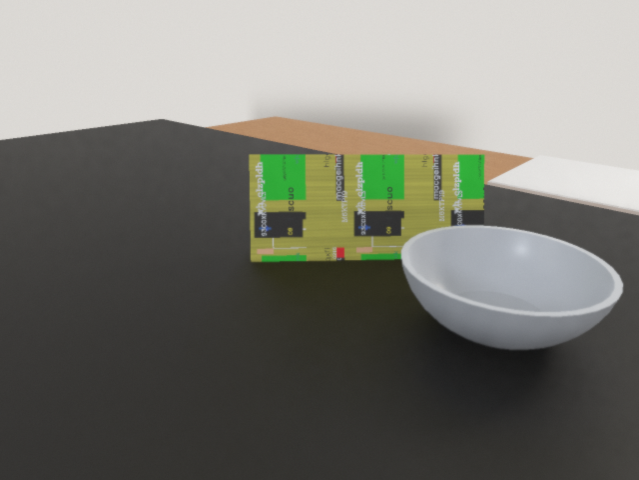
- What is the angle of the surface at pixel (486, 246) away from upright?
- 25 deg
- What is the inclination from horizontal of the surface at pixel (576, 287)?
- 56 deg
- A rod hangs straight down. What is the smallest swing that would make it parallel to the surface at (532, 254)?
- 25 deg
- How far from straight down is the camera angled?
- 67 deg
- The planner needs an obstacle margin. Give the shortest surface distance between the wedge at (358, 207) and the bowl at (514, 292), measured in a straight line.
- 3.5 centimetres
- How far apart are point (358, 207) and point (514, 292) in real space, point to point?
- 9.9 centimetres
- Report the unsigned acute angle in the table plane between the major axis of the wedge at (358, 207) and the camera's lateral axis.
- 5 deg
